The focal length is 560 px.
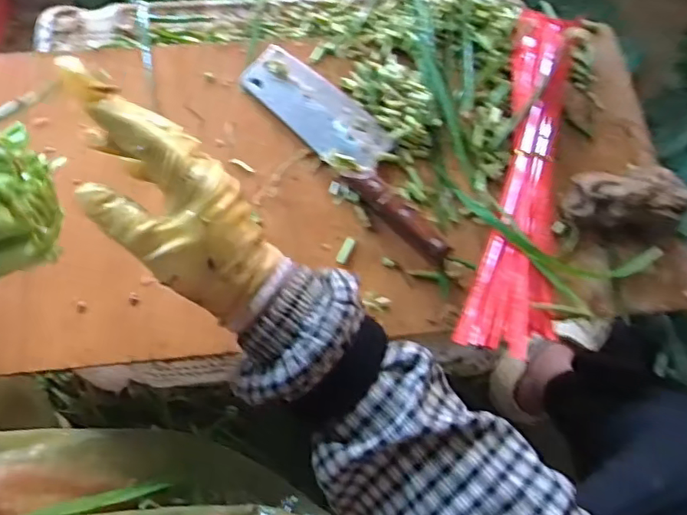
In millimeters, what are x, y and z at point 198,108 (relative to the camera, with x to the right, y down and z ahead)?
(-153, -157, 566)

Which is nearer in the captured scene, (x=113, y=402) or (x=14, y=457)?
(x=14, y=457)

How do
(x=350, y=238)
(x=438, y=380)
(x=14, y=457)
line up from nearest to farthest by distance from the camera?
(x=438, y=380), (x=14, y=457), (x=350, y=238)

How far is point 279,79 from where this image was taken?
589 mm

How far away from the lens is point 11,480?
38.8 centimetres

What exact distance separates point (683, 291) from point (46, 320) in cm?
59.1

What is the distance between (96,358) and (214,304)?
9.52 inches

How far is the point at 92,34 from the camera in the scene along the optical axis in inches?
22.95

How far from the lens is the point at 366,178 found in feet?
1.82

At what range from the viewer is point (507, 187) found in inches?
23.06

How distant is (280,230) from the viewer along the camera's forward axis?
54.5 centimetres

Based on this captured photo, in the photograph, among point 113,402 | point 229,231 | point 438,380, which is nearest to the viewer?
point 229,231

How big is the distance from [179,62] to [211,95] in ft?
0.17

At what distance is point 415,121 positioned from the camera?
58.6cm

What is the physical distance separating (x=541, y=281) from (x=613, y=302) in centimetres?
8.1

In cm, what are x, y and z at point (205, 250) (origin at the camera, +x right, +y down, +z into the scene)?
(-7.5, -0.4, 29.6)

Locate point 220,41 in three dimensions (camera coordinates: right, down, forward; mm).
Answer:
(-140, -244, 603)

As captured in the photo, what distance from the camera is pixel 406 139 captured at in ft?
1.91

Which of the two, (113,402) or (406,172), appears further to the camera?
(113,402)

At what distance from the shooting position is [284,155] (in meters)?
0.57

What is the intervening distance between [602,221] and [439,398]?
34.1 centimetres

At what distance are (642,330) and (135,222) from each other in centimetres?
88.6
